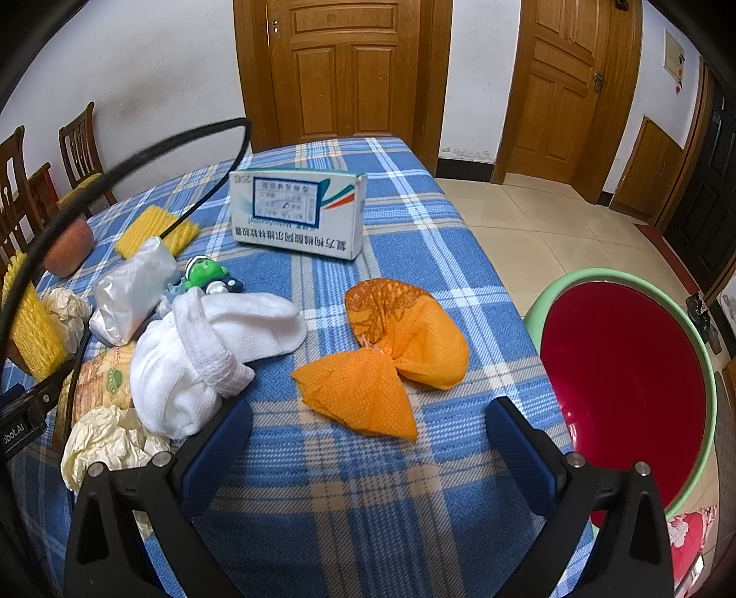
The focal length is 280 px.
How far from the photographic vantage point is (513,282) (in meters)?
0.94

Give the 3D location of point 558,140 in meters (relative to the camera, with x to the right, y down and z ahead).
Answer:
(1.313, -1.235, 1.293)

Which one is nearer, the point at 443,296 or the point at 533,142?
the point at 443,296

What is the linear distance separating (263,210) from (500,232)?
3.959ft

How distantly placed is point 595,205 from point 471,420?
7.512ft

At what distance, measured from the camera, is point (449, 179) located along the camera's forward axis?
1.40m

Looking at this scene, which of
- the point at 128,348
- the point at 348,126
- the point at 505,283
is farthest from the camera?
the point at 348,126

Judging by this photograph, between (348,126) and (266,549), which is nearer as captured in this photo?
(266,549)

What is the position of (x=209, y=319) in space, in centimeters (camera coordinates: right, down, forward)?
(-6.3, -0.1, 10.1)

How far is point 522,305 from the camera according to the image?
869mm

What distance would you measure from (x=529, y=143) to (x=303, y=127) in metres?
1.43

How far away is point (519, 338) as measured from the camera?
13.6cm

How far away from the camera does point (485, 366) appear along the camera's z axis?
0.420 feet

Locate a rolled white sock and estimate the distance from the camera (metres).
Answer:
(203, 354), 0.093 metres

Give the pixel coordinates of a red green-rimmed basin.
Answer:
[626, 396]

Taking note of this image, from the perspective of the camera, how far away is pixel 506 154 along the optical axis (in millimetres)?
1258

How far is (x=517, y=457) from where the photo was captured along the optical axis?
79 millimetres

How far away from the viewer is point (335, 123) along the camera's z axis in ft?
4.26

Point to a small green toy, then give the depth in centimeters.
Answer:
[207, 274], 13.2 centimeters

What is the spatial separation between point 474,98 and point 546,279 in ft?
3.16
